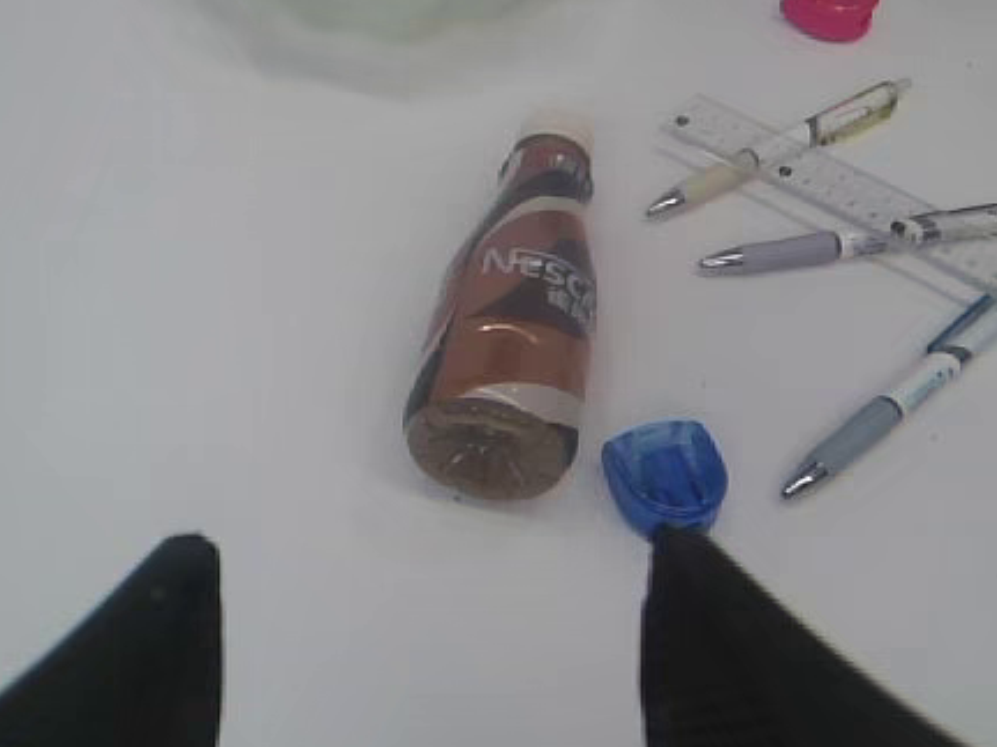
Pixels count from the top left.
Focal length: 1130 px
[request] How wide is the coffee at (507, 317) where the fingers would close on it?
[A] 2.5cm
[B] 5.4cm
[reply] [B] 5.4cm
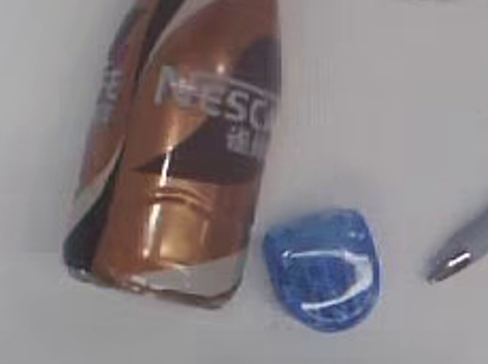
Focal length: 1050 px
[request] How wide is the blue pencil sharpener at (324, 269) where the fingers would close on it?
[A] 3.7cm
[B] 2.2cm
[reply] [A] 3.7cm
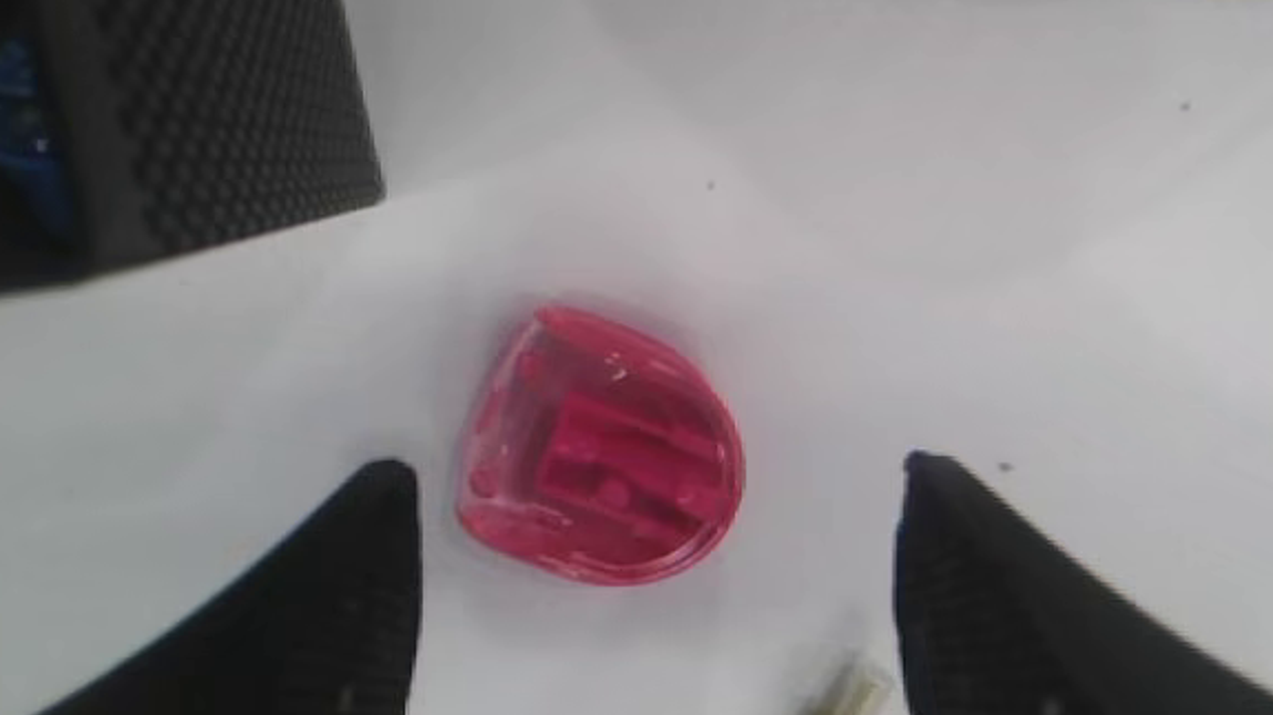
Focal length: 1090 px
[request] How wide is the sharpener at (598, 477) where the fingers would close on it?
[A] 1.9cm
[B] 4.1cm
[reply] [B] 4.1cm
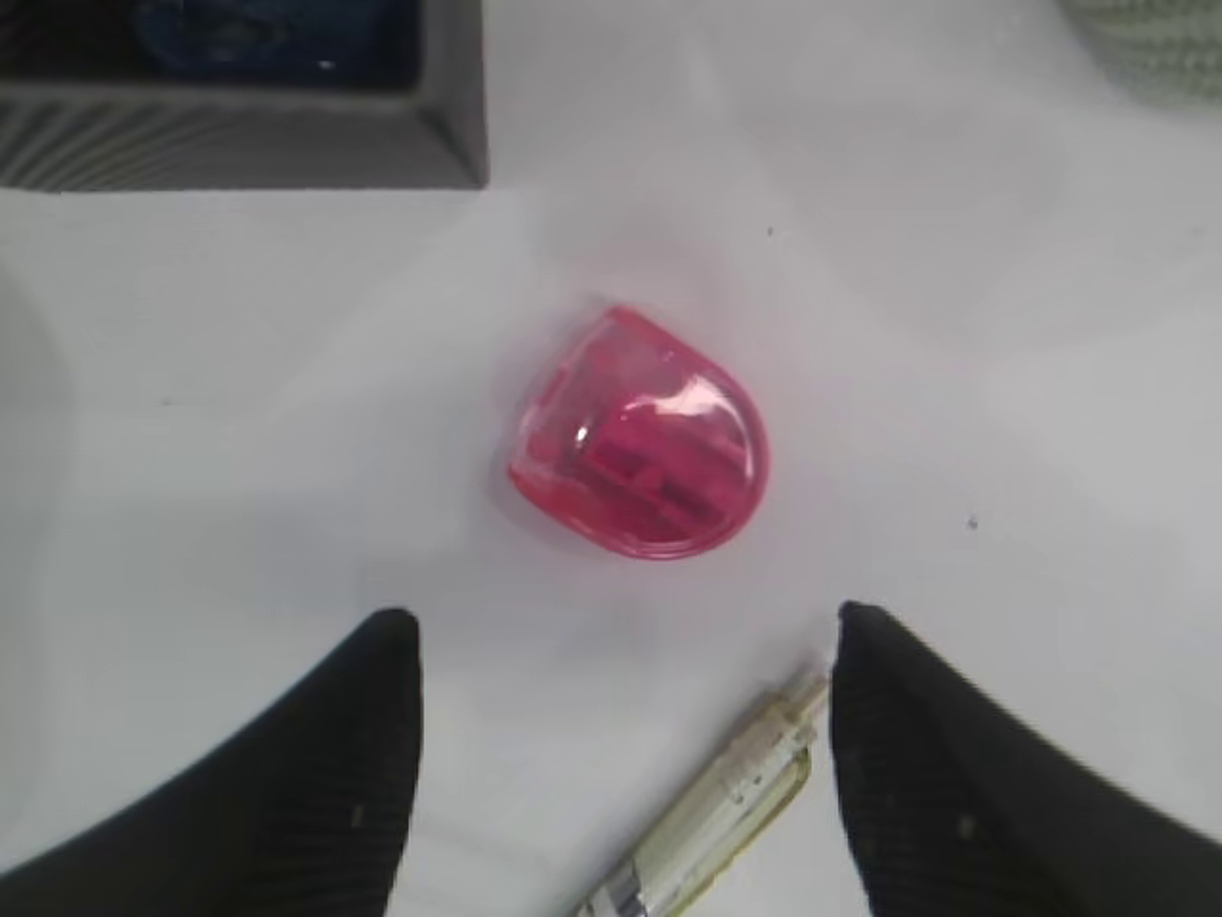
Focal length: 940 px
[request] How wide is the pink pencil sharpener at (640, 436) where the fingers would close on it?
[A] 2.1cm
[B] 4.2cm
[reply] [B] 4.2cm
